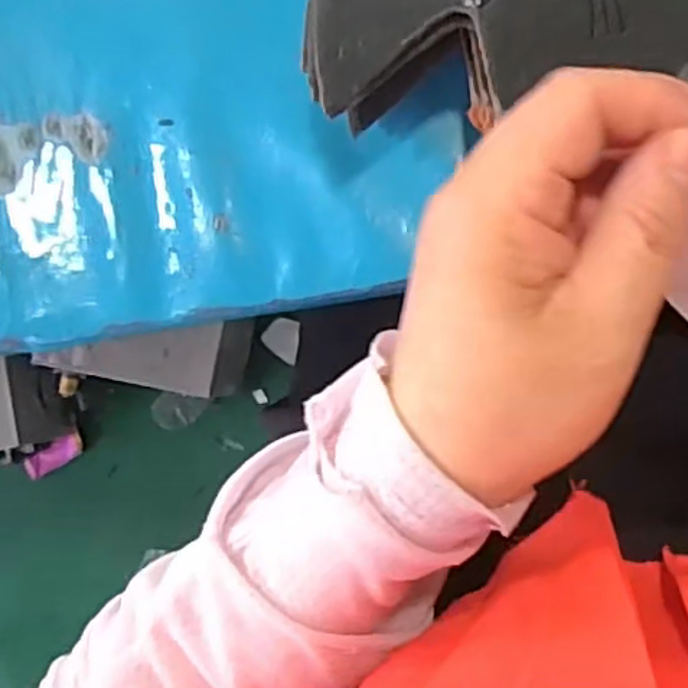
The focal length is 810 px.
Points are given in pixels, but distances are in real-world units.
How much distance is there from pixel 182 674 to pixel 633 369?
157mm

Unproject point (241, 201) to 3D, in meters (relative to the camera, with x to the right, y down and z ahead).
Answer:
(-0.040, -0.060, 0.343)

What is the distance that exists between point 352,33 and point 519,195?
0.122m

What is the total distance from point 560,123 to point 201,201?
0.653 feet

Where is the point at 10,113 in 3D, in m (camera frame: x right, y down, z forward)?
(-0.137, -0.099, 0.363)

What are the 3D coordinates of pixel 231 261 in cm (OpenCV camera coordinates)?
(-4.4, -3.5, 34.4)

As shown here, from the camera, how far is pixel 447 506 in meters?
0.199

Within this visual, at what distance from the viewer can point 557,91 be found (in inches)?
7.22

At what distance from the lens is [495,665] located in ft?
0.679

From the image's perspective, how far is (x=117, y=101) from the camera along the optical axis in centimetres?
35.4

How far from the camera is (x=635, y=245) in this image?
181mm

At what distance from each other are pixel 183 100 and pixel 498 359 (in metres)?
0.218

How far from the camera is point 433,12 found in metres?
0.266

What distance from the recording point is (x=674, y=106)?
18.4 centimetres

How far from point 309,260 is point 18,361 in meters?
0.811

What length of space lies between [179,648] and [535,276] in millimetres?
151

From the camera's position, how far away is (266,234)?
0.339m

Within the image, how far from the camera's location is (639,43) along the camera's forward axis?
255 mm
